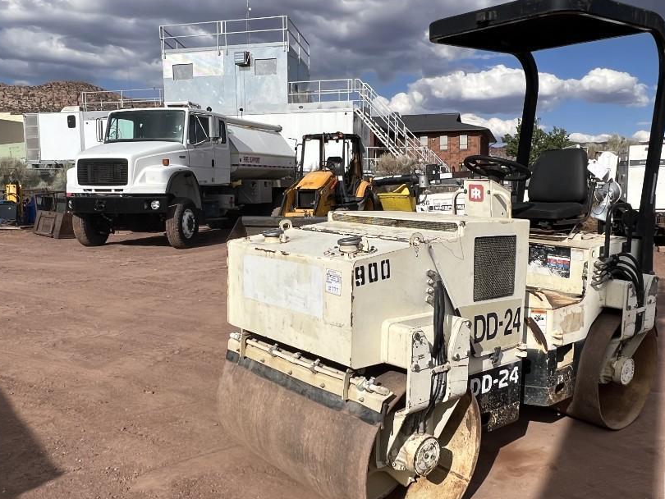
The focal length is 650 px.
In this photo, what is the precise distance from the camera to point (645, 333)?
182 inches

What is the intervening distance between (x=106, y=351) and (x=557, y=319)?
4.32m

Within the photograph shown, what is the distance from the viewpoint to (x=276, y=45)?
31633 millimetres

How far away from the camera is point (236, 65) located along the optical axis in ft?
105

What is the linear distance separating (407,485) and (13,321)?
570cm

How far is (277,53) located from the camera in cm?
3159

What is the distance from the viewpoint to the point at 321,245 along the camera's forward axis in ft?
11.0

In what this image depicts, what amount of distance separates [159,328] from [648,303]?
4.89m

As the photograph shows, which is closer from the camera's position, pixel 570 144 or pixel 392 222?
pixel 392 222

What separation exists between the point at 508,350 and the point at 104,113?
1119 inches

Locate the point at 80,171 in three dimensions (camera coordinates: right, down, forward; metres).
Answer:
(-5.18, -1.59, 13.64)

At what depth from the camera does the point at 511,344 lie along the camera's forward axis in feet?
11.7

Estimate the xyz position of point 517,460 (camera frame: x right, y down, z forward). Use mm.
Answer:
(1173, 1334, 4028)

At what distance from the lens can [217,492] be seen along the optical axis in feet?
11.9

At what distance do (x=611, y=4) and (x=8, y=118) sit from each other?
56468mm

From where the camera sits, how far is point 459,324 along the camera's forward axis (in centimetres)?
307

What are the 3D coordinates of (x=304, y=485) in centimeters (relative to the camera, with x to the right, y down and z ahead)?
(-14, 125, 340)

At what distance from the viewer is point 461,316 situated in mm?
3283

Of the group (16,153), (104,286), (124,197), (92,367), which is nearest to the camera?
(92,367)

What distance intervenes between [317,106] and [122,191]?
57.7ft

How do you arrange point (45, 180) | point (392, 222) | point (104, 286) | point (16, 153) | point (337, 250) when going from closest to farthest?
point (337, 250), point (392, 222), point (104, 286), point (45, 180), point (16, 153)

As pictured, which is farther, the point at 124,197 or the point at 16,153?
the point at 16,153

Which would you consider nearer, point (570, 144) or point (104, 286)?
point (104, 286)
